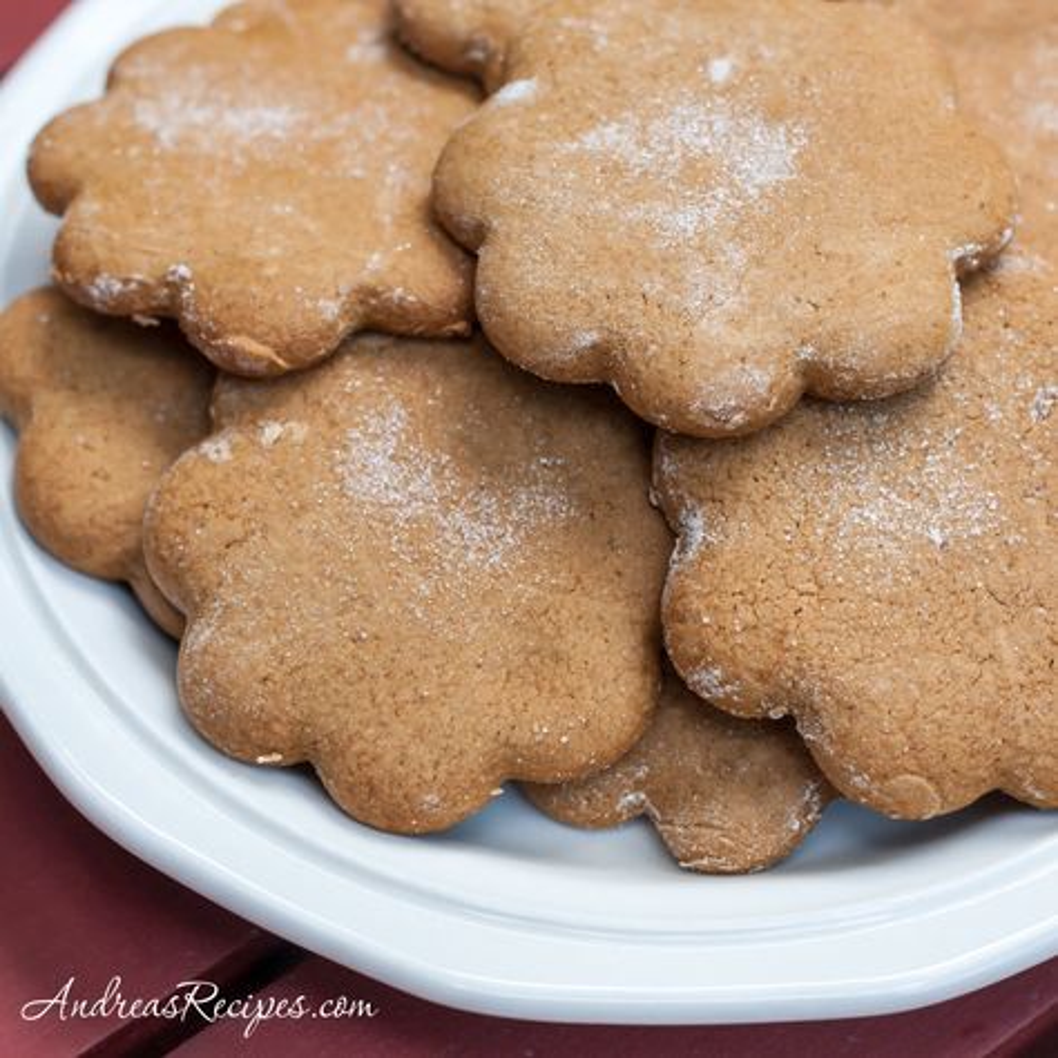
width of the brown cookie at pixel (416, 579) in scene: 7.8 cm.
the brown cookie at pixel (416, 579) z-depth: 32.4 cm.
